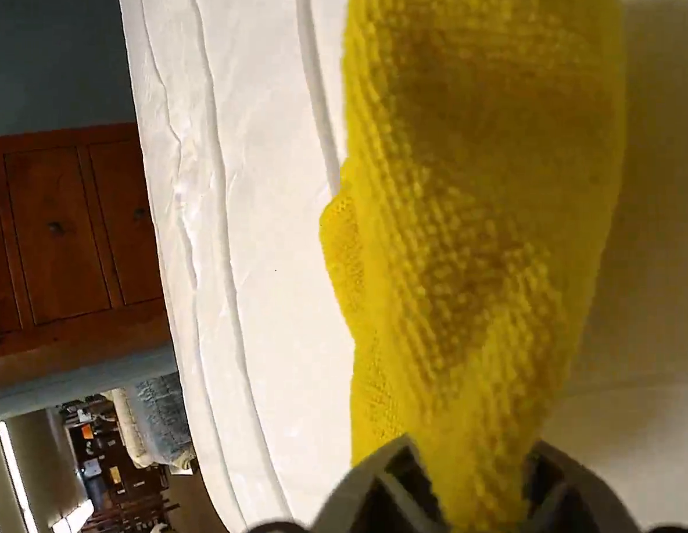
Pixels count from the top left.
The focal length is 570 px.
The point at x=624, y=482 is it farther from camera than the point at x=373, y=72? Write 1 for yes and 0 for no.
1
From the camera, how far is the point at x=95, y=14? I need it in m.
2.32 metres
Judging from the image, how far is the point at x=373, y=72 from the point at x=95, y=14? I need it in m.
2.63 metres
The point at x=24, y=24 is how far from the camera? I need it in m.
2.20 metres
Tell me how far into the scene the point at x=118, y=67 sits, measured from the camera. I need it in m.
2.27 metres
Seen from the camera, which is farther off, the point at x=491, y=512 or the point at x=103, y=310?
the point at x=103, y=310
